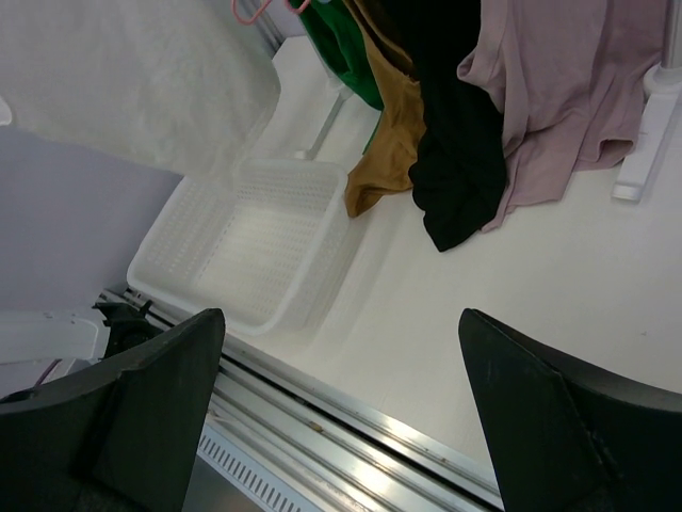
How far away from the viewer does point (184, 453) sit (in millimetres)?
112

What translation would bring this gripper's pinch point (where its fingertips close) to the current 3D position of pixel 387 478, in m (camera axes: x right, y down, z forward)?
(0.049, 0.226, 0.319)

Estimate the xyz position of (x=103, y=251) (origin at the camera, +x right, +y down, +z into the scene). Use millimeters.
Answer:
(-504, -20, 865)

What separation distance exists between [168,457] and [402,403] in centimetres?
43.1

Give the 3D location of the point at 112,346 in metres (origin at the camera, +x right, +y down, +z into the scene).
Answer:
(-0.315, 0.115, 0.560)

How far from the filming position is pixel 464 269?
0.544 m

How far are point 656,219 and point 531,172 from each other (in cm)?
15.2

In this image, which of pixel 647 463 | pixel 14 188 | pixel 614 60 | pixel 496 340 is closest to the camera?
pixel 647 463

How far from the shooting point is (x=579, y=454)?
73mm

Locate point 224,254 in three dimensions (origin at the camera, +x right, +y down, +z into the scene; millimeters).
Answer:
(-220, -11, 761)

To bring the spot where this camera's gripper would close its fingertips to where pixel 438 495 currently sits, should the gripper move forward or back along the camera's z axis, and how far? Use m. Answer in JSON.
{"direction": "forward", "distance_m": 0.289}

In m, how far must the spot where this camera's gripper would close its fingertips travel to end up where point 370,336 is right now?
0.419

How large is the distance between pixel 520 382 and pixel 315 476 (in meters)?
0.475

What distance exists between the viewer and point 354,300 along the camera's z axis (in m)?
0.596

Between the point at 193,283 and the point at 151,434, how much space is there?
702mm

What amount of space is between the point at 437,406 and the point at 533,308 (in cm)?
15.9

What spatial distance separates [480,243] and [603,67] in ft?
0.958

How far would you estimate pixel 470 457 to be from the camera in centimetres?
44.2

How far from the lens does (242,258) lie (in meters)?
0.733

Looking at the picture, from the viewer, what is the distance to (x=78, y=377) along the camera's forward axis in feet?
0.269

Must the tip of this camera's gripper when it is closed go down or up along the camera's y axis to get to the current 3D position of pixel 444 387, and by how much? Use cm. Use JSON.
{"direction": "down", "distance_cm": 12.9}

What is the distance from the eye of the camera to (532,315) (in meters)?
0.481

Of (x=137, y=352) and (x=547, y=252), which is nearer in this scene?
(x=137, y=352)

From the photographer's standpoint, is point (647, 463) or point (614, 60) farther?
point (614, 60)

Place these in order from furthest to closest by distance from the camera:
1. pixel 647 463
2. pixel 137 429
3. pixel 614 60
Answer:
1. pixel 614 60
2. pixel 137 429
3. pixel 647 463

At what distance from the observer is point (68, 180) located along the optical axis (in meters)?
0.780

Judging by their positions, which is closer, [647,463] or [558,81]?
[647,463]
